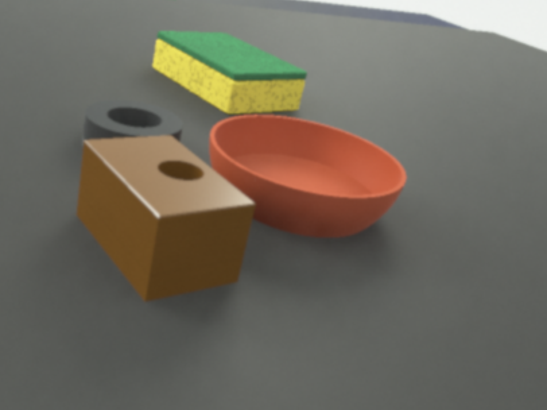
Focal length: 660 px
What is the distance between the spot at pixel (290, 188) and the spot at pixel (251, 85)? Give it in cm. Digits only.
18.0
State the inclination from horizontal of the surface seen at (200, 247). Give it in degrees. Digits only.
90
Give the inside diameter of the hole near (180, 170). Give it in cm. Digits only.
2.0
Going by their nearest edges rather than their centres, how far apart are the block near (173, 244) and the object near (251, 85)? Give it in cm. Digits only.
15.8
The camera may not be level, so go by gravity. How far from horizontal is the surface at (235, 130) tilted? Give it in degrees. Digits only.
80
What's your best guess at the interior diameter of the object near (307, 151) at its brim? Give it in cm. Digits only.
10.1
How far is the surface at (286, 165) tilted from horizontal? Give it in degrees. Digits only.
0
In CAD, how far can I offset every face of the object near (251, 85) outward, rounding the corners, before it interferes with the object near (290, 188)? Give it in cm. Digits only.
7.3
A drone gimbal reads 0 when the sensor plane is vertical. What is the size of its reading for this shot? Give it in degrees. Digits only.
25
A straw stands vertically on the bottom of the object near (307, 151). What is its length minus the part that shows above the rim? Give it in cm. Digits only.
2.1
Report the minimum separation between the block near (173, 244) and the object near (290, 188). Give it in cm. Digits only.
2.7
